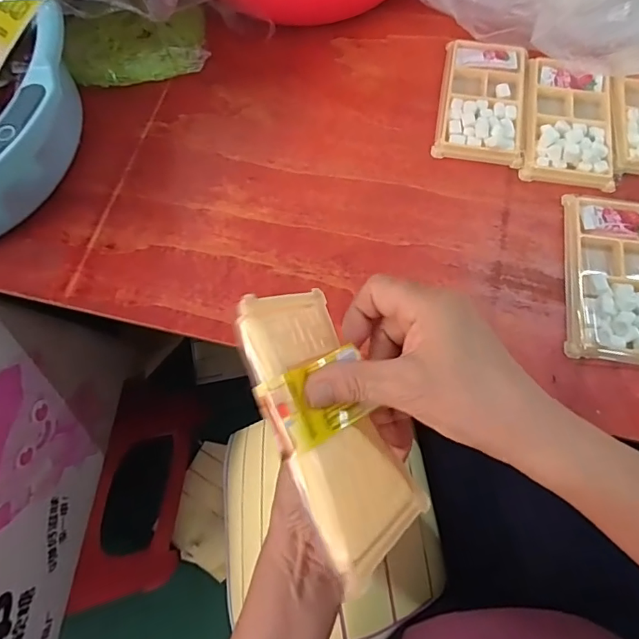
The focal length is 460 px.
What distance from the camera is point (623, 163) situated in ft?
1.218

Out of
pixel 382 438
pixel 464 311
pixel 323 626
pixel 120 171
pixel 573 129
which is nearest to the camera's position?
pixel 464 311

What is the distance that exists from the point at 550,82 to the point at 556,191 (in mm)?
112

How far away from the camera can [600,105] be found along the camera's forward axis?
0.395 metres

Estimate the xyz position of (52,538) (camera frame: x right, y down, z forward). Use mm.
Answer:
(-287, 226, 572)

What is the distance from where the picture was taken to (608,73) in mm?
391

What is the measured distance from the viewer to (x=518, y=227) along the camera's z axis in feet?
1.239

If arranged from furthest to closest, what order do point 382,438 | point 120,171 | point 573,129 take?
1. point 120,171
2. point 573,129
3. point 382,438

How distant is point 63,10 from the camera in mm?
342

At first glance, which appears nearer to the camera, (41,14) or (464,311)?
(464,311)

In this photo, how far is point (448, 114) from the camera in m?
0.402

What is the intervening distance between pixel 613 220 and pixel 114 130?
45.7cm

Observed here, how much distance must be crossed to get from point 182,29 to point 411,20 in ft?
0.785

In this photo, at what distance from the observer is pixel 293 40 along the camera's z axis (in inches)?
17.15

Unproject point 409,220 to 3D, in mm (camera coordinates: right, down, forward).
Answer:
(80, -90, 391)

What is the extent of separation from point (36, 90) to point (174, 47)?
0.170 metres

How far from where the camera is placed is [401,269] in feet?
1.244

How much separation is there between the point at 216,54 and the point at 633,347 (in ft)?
1.495

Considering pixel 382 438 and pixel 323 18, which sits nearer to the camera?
pixel 382 438

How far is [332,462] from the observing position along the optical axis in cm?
24.0

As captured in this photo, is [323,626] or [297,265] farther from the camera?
[297,265]

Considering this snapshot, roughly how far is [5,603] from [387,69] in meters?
0.632

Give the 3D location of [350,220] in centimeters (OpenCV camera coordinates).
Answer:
(2.9, -9.1, 39.6)
